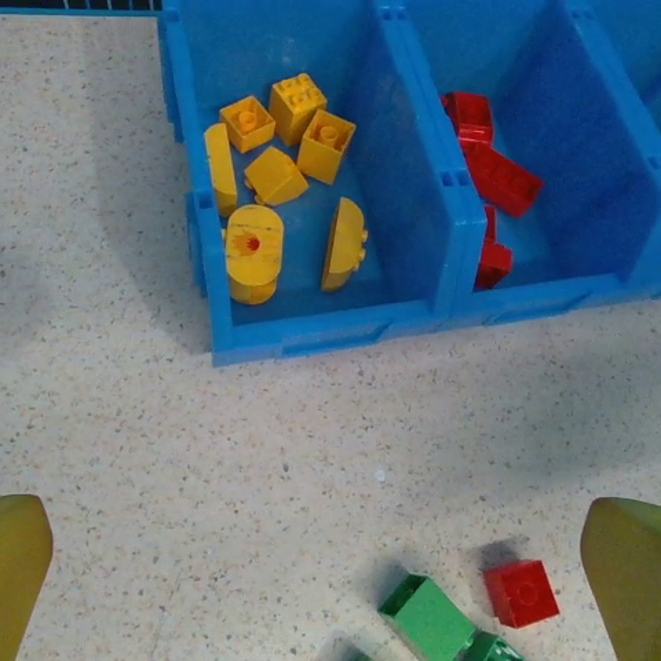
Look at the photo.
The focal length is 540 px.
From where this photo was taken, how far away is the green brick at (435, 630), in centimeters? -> 30.0cm
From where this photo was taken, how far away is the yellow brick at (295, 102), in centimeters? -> 40.4cm
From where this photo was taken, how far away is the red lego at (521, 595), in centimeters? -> 32.4cm
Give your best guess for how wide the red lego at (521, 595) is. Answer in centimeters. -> 3.7cm
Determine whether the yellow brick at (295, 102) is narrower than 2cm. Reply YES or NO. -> NO
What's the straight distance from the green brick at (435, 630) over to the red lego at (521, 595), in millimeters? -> 63mm
